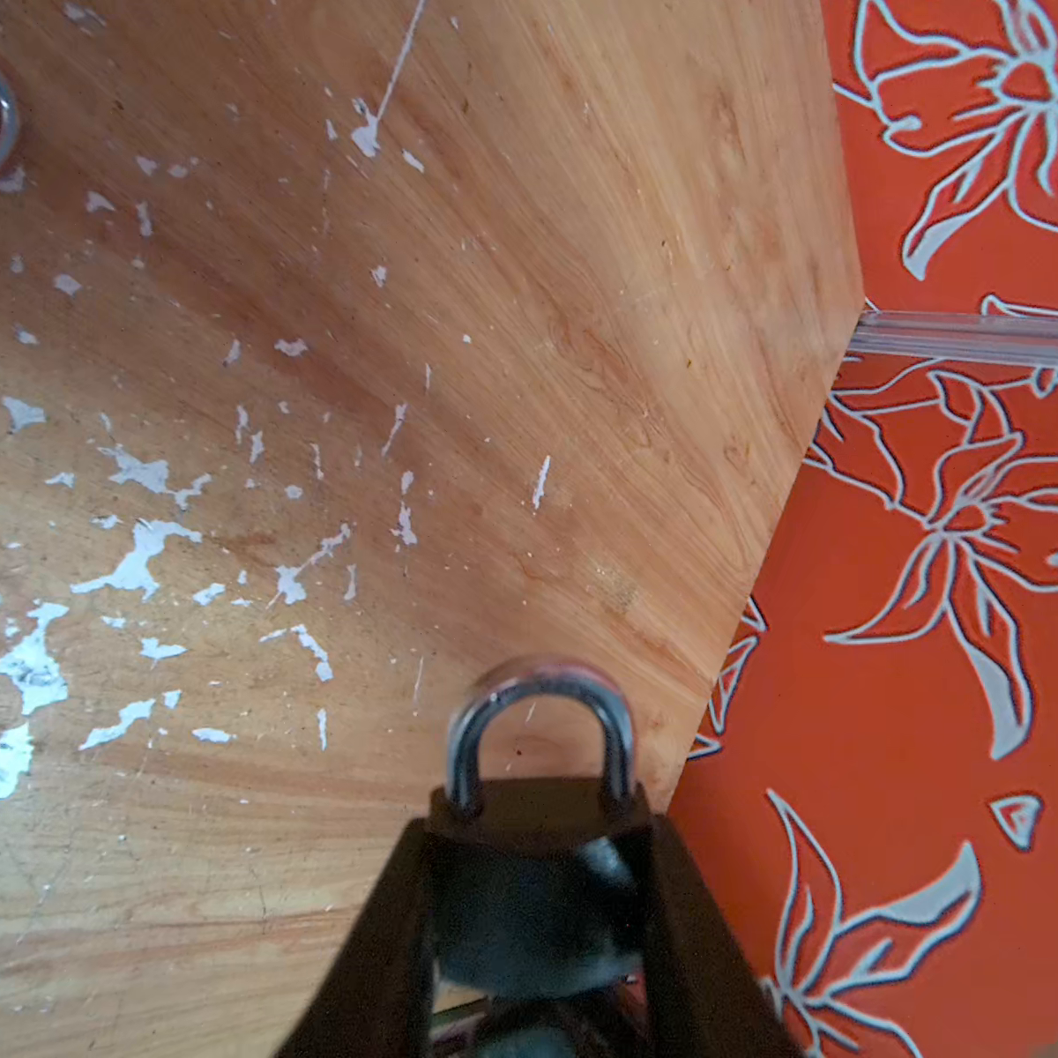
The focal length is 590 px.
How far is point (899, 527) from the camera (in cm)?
65.0
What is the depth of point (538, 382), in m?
0.312
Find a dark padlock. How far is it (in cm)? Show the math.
Location: (540, 846)
Edge pixels: (538, 659), (538, 998)
Size in pixels = 998 − 659 = 339 px
Actual size ≈ 4.7 cm
Depth = focal length × actual size / size in pixels = 590 × 4.7 / 339 = 8.2 cm
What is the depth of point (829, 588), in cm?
66.4
